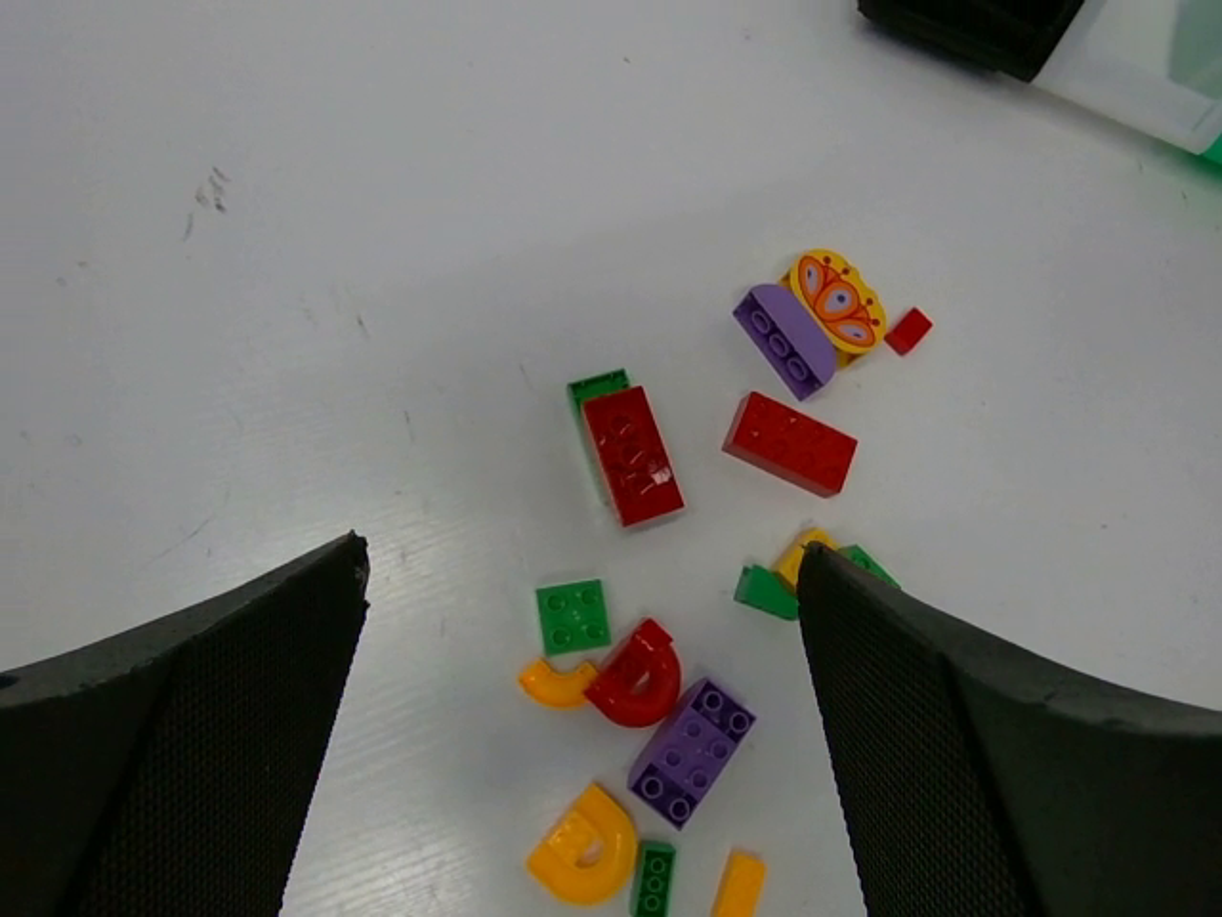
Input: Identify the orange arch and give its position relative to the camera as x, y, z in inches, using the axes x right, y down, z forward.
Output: (-0.4, 7.0, 13.6)
